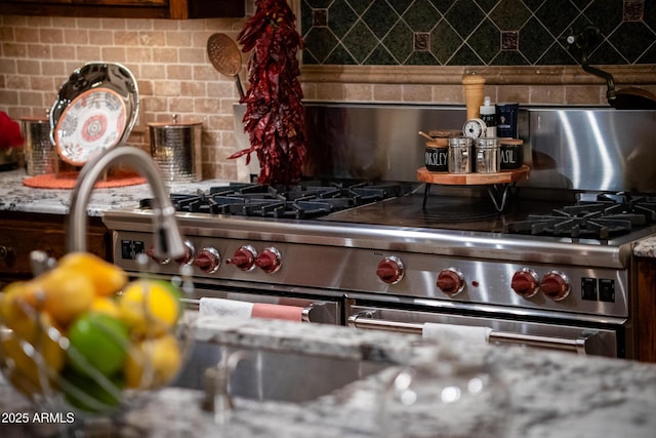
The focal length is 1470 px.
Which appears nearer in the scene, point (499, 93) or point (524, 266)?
point (524, 266)

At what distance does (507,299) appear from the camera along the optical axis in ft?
13.6

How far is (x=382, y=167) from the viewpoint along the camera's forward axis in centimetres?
550

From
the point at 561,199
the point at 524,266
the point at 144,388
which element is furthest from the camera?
the point at 561,199

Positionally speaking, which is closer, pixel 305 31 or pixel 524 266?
pixel 524 266

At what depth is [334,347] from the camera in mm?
2469

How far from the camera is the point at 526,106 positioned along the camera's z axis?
17.0 feet

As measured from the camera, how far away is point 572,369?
232 centimetres

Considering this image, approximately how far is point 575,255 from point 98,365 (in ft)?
7.53

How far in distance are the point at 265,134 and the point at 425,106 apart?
595 millimetres

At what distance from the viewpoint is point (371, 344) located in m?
2.46

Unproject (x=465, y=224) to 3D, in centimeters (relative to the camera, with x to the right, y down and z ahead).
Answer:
(42, 2, 448)

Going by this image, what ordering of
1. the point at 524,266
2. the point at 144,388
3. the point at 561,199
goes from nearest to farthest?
the point at 144,388 < the point at 524,266 < the point at 561,199

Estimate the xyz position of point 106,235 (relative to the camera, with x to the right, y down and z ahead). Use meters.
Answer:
(-0.77, 0.06, 5.12)

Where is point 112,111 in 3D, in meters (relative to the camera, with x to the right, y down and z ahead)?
(-0.88, -0.44, 5.99)

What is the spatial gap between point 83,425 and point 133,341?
0.19 meters

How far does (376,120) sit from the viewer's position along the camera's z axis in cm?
549

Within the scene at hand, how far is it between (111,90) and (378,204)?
1.55 metres

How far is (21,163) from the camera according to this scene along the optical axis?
6602mm

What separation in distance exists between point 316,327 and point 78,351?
2.76 feet

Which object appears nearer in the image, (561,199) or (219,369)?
(219,369)

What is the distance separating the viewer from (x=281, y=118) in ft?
17.6

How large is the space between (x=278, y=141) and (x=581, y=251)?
67.2 inches
